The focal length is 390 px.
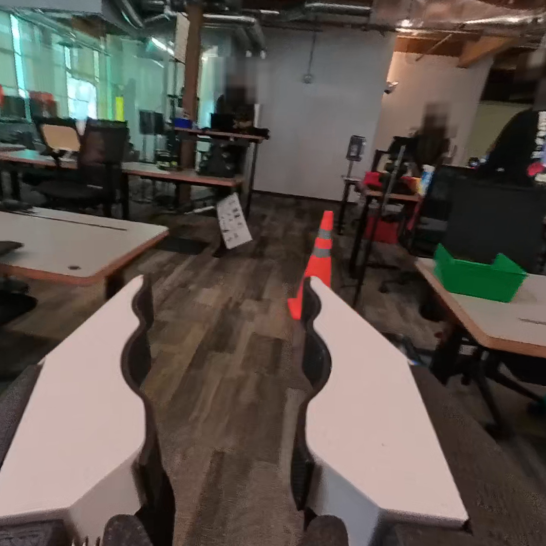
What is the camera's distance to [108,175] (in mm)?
3098

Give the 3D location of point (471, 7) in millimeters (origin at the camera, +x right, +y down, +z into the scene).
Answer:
(2414, -3282, 5692)

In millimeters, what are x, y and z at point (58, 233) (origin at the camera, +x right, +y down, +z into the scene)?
(-853, -151, 1472)

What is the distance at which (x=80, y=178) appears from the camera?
3.393m

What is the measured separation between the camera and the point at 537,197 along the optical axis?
2.048 m

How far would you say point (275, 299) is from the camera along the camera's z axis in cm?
291.6

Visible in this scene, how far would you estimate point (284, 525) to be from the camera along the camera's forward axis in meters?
1.162

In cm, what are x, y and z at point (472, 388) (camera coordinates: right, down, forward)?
(101.5, 62.2, 213.9)

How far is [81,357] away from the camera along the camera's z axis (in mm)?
88

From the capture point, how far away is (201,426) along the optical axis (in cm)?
151.8

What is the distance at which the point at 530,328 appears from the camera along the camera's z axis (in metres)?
1.165

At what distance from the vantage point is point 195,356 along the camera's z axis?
200.7cm
